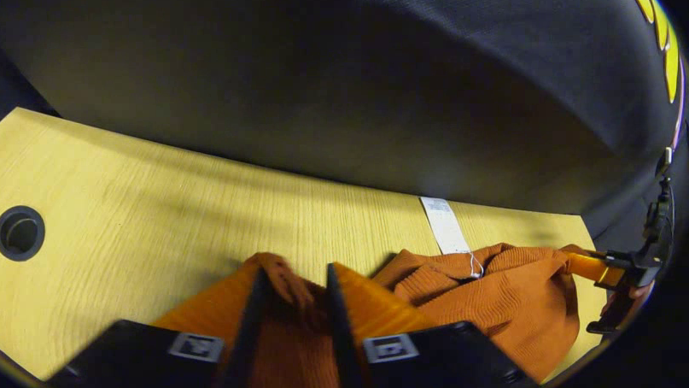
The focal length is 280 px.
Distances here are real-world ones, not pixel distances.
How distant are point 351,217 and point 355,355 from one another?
177 mm

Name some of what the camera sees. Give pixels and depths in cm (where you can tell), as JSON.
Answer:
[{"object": "white tag", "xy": [446, 226], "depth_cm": 28.9}, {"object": "garment", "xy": [494, 296]}, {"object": "black cloth wall", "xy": [307, 14]}, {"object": "yellow wooden desk", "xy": [119, 211], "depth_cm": 15.2}]

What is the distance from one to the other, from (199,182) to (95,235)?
0.327 ft

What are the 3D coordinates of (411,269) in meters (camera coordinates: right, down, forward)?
(0.058, 0.073, 0.218)

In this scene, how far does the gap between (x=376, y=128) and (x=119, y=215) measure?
0.201 metres

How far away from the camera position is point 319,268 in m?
0.207

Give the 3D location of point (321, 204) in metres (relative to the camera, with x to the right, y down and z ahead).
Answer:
(-0.020, 0.011, 0.237)

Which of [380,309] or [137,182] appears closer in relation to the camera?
[380,309]

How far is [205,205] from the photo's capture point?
0.190 m

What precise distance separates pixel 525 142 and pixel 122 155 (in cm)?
34.9

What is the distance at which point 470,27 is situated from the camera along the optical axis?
101 millimetres

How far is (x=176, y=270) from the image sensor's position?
15.5 cm

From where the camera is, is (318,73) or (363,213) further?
(363,213)

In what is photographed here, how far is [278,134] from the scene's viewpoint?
18.1cm

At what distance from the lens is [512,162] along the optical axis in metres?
0.229

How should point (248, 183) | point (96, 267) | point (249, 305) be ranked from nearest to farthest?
1. point (249, 305)
2. point (96, 267)
3. point (248, 183)

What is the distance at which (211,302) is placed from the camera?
0.092m

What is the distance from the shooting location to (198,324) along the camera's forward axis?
76 mm
